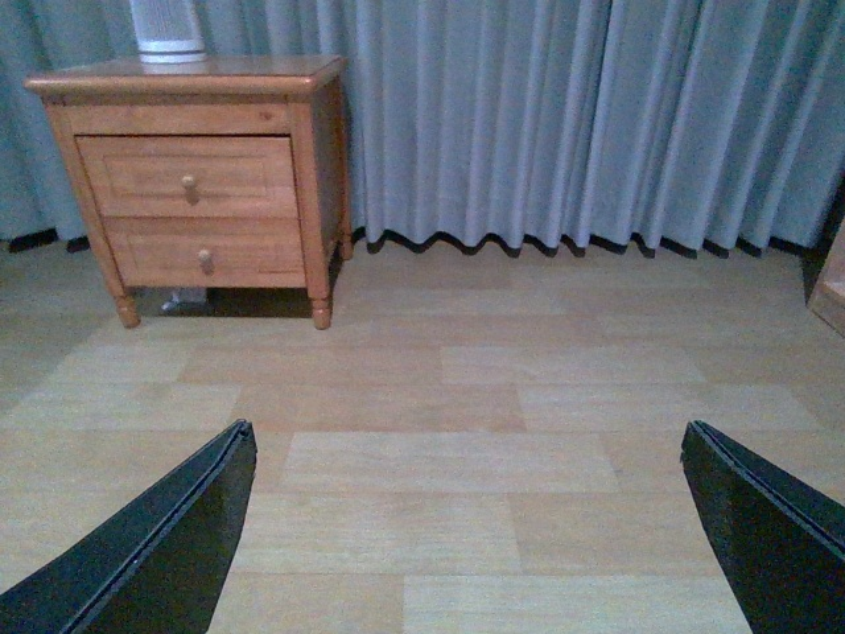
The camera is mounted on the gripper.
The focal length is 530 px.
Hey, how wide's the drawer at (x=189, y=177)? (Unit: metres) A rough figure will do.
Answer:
About 0.14 metres
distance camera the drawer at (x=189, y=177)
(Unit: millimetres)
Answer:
About 926 millimetres
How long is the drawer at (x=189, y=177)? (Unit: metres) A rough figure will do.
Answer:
About 0.36 metres
